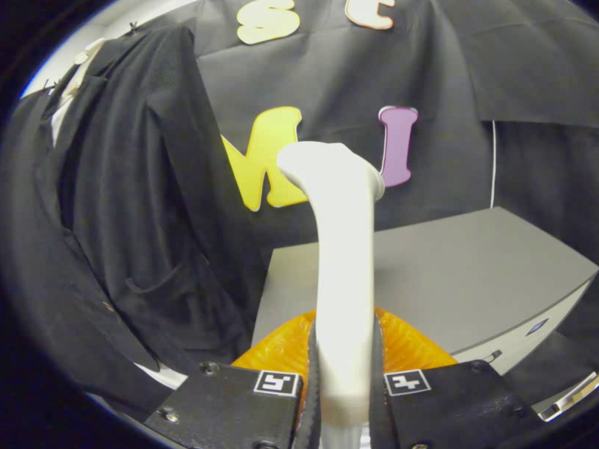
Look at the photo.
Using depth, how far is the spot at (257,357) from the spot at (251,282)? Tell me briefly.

Measured point to point, the spot at (257,357) and the spot at (251,282) are 23.6 cm apart.

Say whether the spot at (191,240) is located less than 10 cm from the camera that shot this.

no

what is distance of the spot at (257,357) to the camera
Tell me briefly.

The range from the camera to the spot at (257,357) is 8.8 cm.

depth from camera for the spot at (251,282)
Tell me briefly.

From the viewpoint of this photo, the spot at (251,282) is 31.8 cm away.

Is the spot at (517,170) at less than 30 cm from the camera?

no

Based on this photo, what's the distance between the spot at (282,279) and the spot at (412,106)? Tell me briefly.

The 3D distance between the spot at (282,279) and the spot at (412,106) comes to 65.9 cm.

